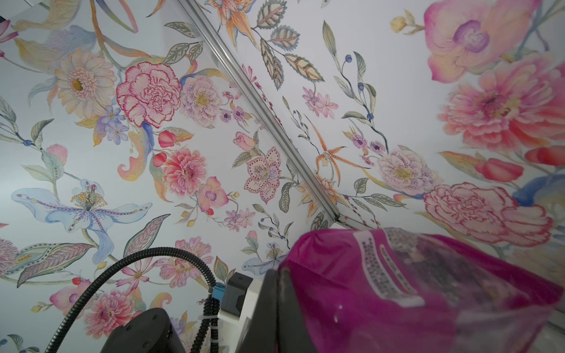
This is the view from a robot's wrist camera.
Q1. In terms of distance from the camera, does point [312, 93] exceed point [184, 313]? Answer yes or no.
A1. no

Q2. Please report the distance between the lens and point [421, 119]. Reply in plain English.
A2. 11.7 inches.

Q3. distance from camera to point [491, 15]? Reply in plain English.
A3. Depth: 7.2 inches.

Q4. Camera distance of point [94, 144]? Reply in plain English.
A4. 19.5 inches.

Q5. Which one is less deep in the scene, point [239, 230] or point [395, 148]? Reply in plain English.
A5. I'd say point [395, 148].

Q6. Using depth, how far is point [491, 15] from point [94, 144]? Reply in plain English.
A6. It's about 28.7 inches.

